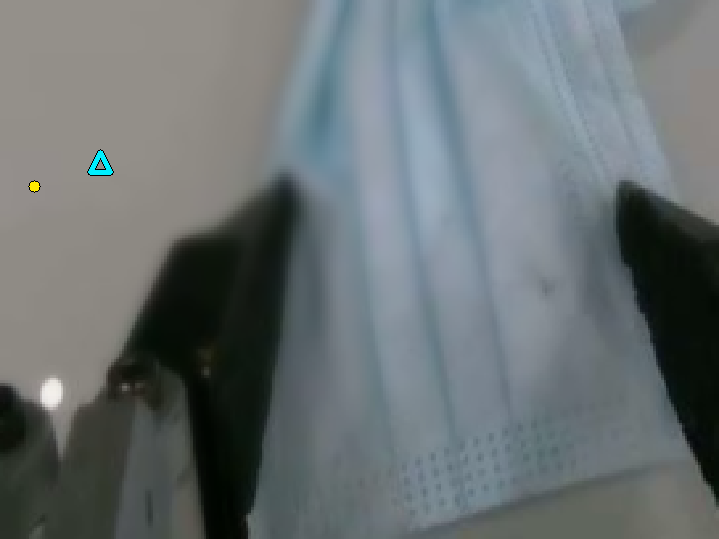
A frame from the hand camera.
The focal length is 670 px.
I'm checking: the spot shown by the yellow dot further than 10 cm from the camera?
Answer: yep
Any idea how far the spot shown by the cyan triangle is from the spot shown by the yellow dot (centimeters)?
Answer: about 1.4 cm
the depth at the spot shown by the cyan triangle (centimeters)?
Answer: about 14.3 cm
